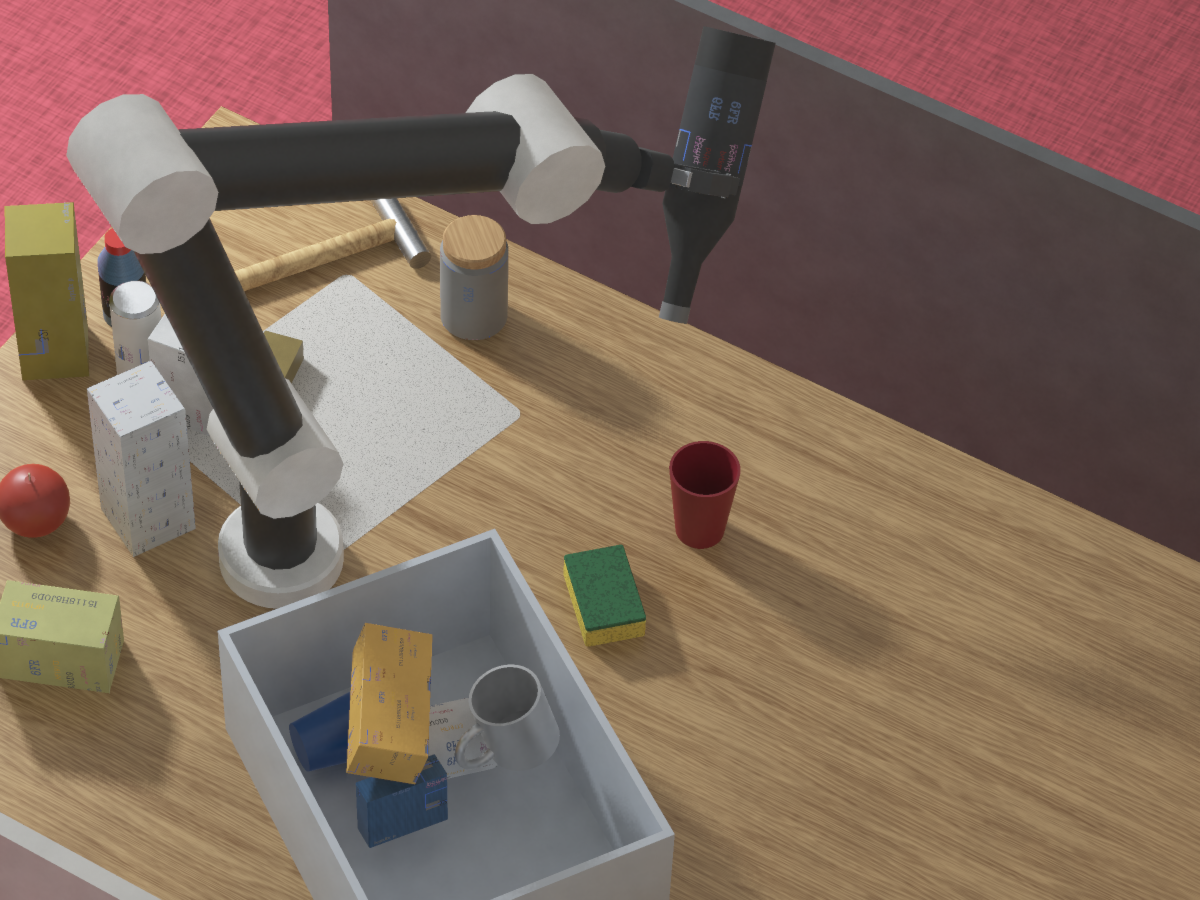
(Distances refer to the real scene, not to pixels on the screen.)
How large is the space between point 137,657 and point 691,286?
0.69m

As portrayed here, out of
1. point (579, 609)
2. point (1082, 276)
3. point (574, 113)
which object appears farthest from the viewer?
point (574, 113)

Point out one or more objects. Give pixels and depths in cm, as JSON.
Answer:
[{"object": "box", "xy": [142, 458], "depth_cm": 391.0}, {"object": "mug", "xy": [510, 720], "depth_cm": 378.6}]

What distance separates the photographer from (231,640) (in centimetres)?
375.2

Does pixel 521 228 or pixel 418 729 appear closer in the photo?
pixel 418 729

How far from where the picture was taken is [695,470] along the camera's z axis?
403.6 centimetres

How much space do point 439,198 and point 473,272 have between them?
2.087 ft

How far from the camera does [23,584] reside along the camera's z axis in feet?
12.79

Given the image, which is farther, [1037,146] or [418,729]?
[1037,146]

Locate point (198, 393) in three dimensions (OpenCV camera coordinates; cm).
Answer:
(-42.6, -6.0, 407.4)

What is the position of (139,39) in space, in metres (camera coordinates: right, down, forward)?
(-0.651, -0.581, 5.428)

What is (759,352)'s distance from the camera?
4623 millimetres

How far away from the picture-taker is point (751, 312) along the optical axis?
4.58 metres

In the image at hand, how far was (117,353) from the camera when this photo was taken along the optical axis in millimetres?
4118

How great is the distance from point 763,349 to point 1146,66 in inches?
43.51

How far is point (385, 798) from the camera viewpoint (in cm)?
371.1

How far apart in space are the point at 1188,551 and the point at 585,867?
1.13 m

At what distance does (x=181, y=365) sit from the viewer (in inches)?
159.40
